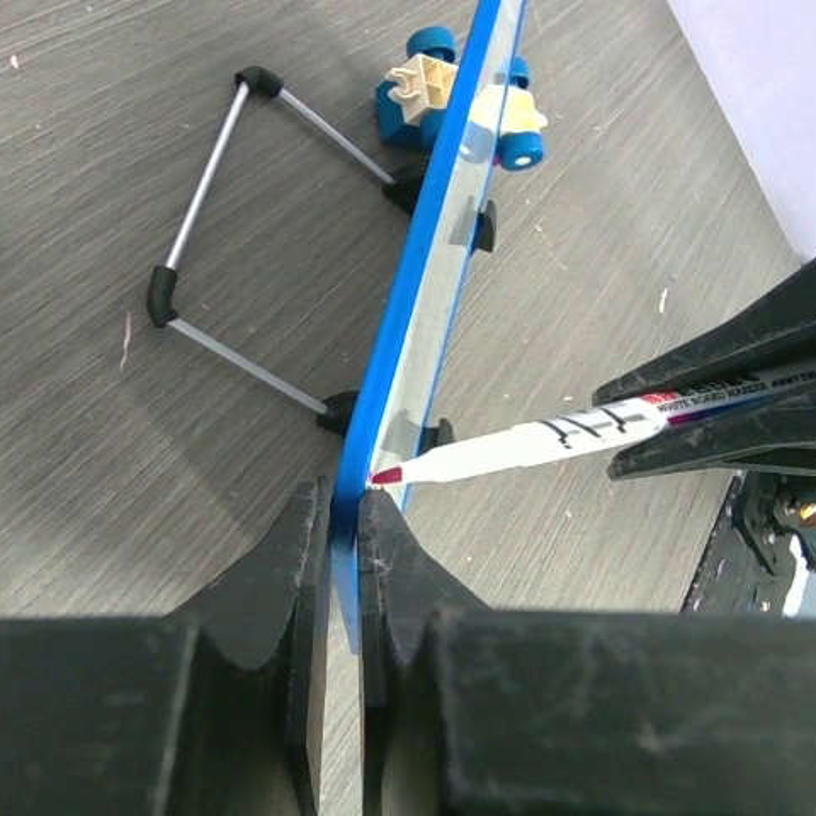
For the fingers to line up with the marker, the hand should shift 63 mm right.
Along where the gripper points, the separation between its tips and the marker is 25 mm.
